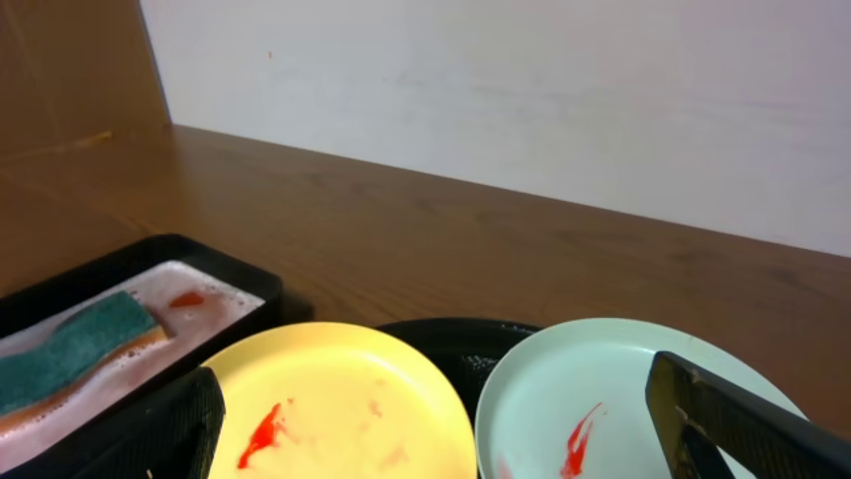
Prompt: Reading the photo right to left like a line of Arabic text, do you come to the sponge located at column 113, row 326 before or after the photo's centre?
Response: after

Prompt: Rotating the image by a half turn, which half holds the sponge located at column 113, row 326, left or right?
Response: right

